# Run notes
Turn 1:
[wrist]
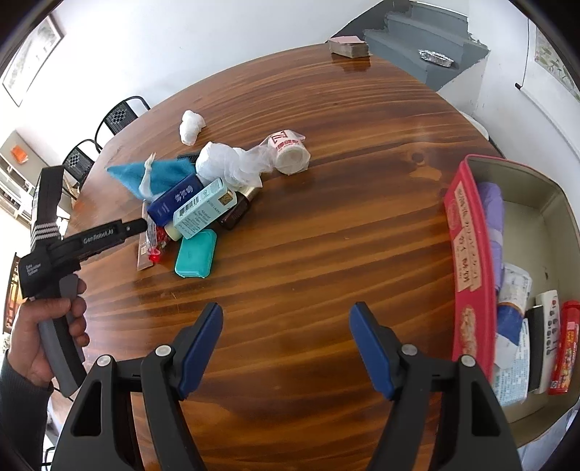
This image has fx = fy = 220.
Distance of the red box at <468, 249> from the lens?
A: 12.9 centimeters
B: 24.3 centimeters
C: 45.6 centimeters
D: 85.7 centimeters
A
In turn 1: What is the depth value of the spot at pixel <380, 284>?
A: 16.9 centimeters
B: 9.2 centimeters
A
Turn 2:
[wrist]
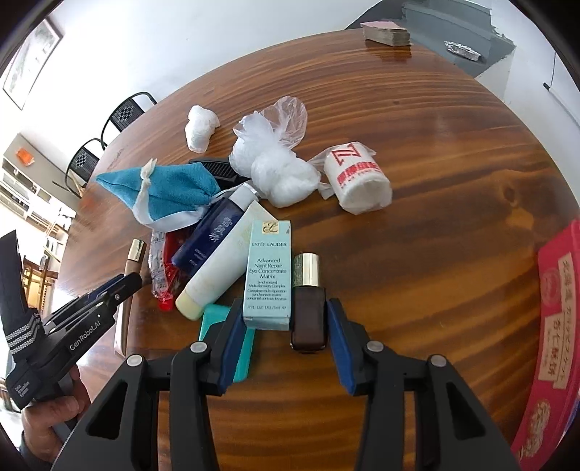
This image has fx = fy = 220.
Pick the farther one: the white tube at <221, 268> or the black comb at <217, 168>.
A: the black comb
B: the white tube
A
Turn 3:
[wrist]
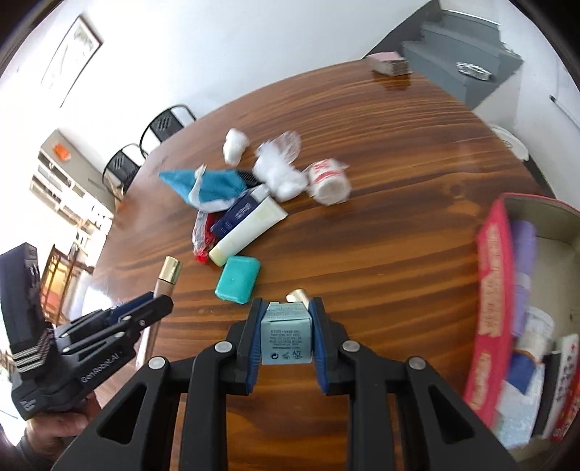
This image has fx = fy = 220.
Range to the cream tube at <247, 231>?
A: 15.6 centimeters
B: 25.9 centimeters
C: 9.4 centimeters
B
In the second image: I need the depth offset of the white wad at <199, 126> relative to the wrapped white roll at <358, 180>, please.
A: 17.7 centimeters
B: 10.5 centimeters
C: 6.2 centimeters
B
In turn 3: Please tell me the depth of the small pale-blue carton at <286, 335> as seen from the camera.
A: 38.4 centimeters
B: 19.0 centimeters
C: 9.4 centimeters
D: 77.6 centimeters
C
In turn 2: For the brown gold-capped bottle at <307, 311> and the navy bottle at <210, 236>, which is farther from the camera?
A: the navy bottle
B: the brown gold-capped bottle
A
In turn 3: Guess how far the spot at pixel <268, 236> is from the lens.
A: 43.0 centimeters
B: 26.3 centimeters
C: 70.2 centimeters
B
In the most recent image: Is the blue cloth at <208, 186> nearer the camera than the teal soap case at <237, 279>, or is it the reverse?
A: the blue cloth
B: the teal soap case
B
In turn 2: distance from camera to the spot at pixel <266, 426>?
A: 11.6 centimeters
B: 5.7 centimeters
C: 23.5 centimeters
A
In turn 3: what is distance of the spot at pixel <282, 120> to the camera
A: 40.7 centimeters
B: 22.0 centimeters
A
